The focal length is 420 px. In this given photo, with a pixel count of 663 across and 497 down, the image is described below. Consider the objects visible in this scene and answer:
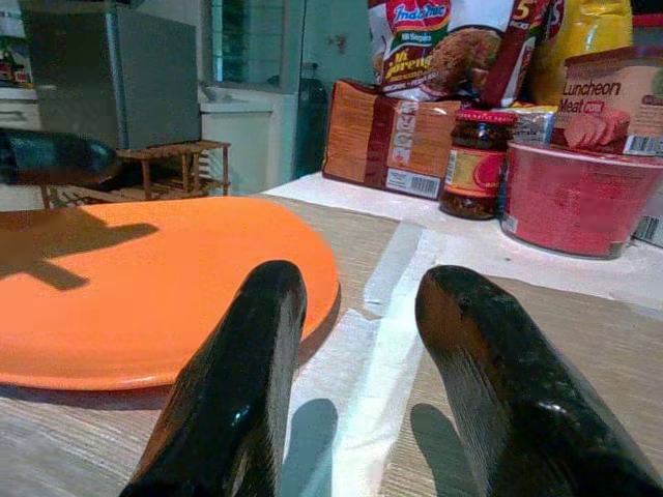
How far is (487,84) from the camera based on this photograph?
0.446 metres

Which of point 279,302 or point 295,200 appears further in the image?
point 295,200

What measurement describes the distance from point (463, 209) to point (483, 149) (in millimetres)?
63

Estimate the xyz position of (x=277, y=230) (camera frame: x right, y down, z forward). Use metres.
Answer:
(-0.039, -0.011, 0.306)

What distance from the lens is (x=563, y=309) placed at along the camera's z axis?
0.256 metres

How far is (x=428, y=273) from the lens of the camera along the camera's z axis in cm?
10.3

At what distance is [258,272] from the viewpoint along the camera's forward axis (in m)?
0.095

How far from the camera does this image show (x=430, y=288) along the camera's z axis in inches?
3.85

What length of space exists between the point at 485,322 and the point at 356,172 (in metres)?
0.475

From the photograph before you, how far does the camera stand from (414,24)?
1.520ft

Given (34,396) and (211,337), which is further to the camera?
(34,396)

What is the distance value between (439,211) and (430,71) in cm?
15.6

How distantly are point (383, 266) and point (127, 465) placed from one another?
0.654 feet

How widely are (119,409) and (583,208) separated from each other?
348 mm

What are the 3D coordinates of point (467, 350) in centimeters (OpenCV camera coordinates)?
(2.5, 1.9, 7.6)

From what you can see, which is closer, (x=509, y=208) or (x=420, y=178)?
(x=509, y=208)

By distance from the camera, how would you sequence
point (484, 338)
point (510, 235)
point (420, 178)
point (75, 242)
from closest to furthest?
point (484, 338)
point (75, 242)
point (510, 235)
point (420, 178)

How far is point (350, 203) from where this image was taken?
17.98 inches

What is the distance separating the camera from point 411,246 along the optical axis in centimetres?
34.0

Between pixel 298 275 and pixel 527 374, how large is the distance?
2.13 inches

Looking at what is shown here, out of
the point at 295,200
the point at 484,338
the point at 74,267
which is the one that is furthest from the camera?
the point at 295,200

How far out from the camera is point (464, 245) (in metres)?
0.359

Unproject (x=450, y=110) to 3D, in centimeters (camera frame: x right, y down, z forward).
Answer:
(13.3, -14.9, 46.3)
